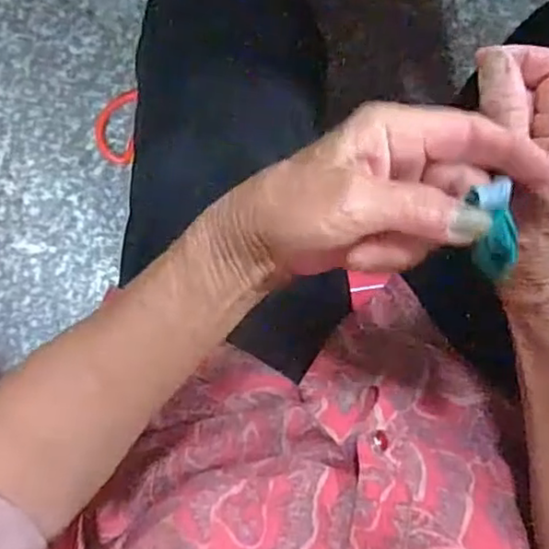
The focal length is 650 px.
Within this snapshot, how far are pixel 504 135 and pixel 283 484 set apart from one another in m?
0.195

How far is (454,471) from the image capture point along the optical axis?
379 mm

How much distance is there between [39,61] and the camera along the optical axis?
831 millimetres

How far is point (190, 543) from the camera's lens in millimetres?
285

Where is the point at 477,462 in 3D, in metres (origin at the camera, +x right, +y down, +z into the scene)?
(0.125, 0.114, 0.395)

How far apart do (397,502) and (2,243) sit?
0.696 metres

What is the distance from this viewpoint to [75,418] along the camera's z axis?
322mm

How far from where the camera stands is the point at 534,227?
315 mm

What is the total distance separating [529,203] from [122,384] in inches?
8.62

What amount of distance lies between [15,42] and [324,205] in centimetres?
69.9

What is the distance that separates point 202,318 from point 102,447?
83 mm

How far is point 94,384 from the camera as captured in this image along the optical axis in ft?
1.057

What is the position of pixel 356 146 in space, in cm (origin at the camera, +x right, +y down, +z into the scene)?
(3.8, -5.9, 29.2)

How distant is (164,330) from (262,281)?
0.054 m

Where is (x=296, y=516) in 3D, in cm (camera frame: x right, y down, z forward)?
(1.2, 11.6, 32.0)

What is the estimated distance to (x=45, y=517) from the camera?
33.2 centimetres

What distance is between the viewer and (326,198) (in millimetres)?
283

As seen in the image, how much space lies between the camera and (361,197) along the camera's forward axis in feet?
0.909
